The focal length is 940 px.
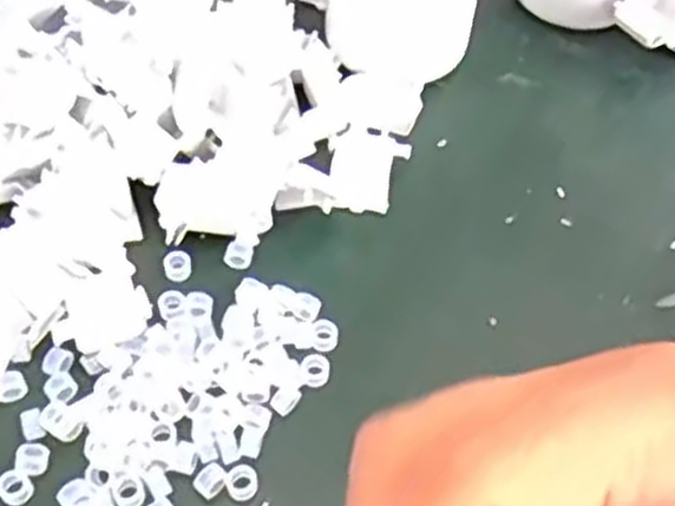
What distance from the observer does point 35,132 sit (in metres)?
0.331

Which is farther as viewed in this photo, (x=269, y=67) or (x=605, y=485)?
(x=269, y=67)

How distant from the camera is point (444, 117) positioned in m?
0.358

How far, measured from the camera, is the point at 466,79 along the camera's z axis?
1.232ft

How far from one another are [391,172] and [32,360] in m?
0.137

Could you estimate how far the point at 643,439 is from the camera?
14.8 cm

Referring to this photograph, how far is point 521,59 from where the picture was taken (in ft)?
1.261

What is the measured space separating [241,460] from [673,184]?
0.189m

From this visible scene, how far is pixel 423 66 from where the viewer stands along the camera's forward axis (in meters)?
0.357

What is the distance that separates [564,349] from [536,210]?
0.057 metres

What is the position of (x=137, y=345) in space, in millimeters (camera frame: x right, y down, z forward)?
(-61, 28, 292)

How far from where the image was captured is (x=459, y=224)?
33.2 centimetres

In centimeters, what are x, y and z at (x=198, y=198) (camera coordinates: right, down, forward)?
(-4.7, -1.9, 32.3)

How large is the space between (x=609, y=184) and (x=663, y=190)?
21 mm

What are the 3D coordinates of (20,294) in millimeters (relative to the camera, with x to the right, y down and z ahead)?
(-101, 13, 303)

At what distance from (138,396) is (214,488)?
36 mm

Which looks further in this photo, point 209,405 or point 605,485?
point 209,405

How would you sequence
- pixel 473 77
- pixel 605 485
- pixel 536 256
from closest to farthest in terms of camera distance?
1. pixel 605 485
2. pixel 536 256
3. pixel 473 77

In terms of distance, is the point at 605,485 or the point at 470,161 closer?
the point at 605,485

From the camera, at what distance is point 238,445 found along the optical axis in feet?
0.904

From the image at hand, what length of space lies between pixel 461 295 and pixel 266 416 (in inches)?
3.09

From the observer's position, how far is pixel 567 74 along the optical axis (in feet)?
1.241

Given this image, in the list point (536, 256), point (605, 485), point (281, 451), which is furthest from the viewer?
point (536, 256)
